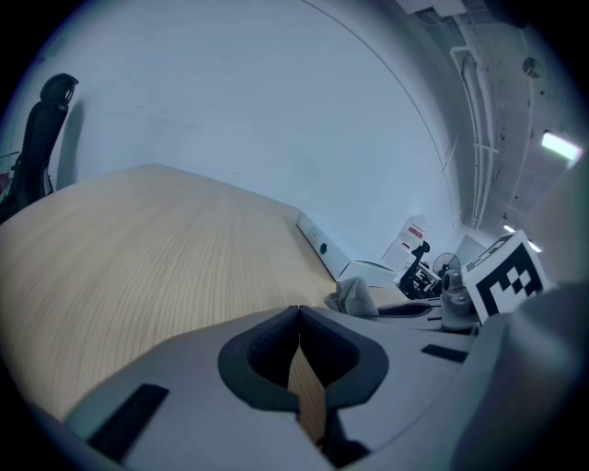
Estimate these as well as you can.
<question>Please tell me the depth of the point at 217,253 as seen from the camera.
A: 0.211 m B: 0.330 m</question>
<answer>A</answer>
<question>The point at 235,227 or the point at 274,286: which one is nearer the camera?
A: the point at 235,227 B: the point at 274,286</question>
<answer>B</answer>
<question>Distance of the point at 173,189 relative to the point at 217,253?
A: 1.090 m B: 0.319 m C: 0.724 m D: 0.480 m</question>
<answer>B</answer>
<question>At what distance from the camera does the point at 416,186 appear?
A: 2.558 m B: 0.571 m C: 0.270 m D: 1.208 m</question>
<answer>D</answer>
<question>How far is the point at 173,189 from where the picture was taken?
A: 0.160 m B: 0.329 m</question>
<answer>B</answer>
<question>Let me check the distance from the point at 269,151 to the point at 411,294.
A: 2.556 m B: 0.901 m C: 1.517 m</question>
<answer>A</answer>
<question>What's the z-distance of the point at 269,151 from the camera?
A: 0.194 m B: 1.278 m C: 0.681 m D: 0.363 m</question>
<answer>C</answer>
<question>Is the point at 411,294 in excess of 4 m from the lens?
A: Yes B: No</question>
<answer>B</answer>
